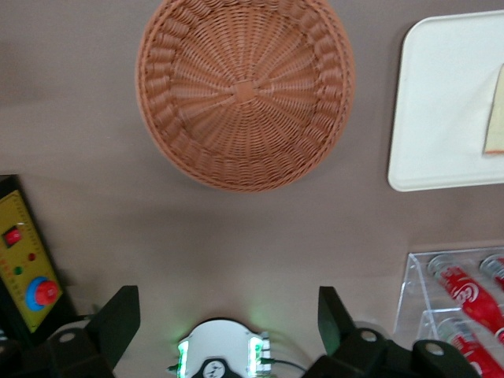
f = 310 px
- Compute the displacement from the fingertips to the empty reddish-brown wicker basket at column 245, row 91 in the end-effector frame.
- Go 0.1 cm to the right, 15.2 cm up and 31.6 cm forward.
